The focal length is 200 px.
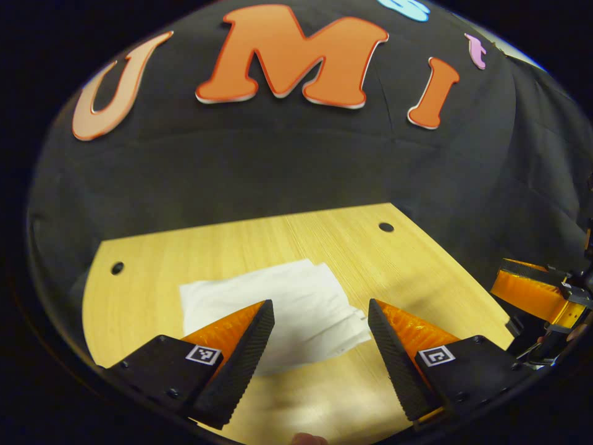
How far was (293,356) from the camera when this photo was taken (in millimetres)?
254

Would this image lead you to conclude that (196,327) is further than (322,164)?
No

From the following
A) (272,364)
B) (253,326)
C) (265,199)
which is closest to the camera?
(253,326)

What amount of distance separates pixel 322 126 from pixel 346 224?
34.0 cm

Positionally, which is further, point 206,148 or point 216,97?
point 206,148

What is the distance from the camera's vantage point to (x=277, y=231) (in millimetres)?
562

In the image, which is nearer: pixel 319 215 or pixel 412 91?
pixel 412 91

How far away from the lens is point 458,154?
0.427 metres

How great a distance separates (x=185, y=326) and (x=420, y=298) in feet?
1.644

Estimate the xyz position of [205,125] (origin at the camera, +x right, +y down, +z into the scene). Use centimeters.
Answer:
(-19.8, -22.9, 33.7)

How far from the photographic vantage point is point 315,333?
28.9 centimetres

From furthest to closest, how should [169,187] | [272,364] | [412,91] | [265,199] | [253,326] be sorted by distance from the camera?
[265,199] → [169,187] → [412,91] → [272,364] → [253,326]

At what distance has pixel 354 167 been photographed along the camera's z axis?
19.96 inches

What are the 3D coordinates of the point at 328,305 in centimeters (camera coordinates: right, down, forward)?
(5.7, 17.8, 33.8)

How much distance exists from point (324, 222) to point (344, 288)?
26.6 cm

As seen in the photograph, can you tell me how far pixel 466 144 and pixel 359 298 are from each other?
595mm

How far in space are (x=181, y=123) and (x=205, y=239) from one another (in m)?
0.351

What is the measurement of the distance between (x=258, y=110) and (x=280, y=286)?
0.422m

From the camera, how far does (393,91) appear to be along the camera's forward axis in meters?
0.310

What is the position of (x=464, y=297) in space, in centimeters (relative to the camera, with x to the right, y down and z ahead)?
(41.6, 21.8, 32.7)

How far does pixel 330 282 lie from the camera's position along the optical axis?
395 mm

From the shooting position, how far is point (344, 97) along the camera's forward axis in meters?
0.339

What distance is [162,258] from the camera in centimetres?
44.4
